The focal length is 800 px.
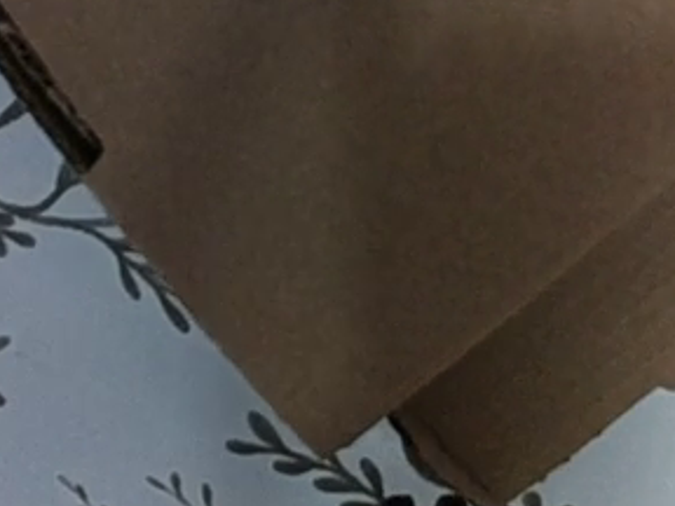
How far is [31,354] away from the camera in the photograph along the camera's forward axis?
4.96 inches

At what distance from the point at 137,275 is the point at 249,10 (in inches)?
2.19

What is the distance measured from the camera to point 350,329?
0.268ft

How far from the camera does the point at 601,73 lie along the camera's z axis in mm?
74

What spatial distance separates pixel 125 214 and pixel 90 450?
0.06 m

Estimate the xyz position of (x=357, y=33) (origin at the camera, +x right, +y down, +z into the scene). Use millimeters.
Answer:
(2, -21, 77)

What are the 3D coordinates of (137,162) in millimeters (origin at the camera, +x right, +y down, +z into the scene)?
(-21, -9, 82)

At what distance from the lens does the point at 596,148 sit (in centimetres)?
7.5

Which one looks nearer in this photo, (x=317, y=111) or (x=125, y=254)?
(x=317, y=111)

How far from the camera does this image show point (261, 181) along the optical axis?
8.0 cm

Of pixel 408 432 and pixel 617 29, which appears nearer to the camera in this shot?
pixel 617 29

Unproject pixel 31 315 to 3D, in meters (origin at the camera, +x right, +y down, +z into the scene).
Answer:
(-0.050, 0.011, 0.125)

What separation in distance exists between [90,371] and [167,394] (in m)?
0.01

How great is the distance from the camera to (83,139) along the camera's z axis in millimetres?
83

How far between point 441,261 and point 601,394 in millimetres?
48

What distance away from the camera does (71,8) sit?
0.263 ft

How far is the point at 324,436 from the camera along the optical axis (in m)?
0.08

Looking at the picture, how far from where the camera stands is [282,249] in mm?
81

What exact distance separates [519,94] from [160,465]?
8.5cm

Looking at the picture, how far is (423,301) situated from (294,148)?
0.02 metres

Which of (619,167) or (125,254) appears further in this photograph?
(125,254)
